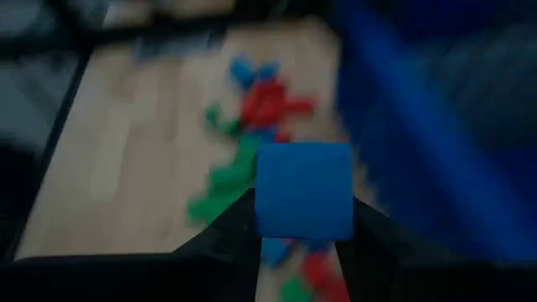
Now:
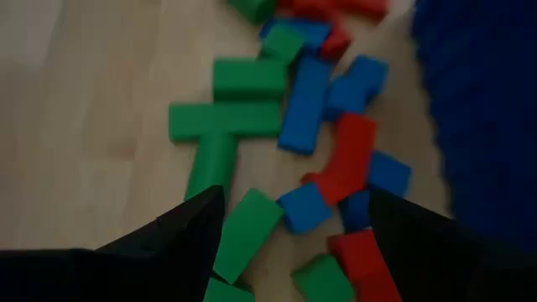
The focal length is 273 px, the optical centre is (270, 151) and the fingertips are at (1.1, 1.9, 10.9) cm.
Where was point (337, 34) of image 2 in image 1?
[283, 132]
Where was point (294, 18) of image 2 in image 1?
[255, 128]
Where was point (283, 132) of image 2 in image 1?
[254, 200]
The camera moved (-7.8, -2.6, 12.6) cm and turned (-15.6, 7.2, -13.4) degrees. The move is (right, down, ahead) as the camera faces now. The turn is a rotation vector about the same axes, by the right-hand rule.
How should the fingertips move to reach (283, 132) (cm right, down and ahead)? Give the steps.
In image 1: (254, 200)
Lens distortion: small
Without the rotation = (254, 200) rotated by (15.6, -7.2, 13.4) degrees = (217, 117)
Parallax in x = 217 - 283 = -66 px
Pixels from centre = 217 - 270 = -53 px
Depth = (focal length * move right - pixels from centre * move ahead) / parallax = (273 * (-7.8) - (-53) * 12.6) / (-66) = (-2129.4 - (-667.8)) / (-66) = -1461.6 / (-66) = 22.1 cm
Right of the camera = (x - centre x) * depth / focal length = (283 - 270) * 22.1 / 273 = 1.1 cm
Down from the camera = (y - centre y) * depth / focal length = (132 - 151) * 22.1 / 273 = -1.5 cm
From the fingertips = (right, down, depth) - fingertips = (1.1, -1.5, 22.1) - (1.1, 1.9, 10.9) = (0.0, -3.4, 11.2) cm
Between the fingers? no
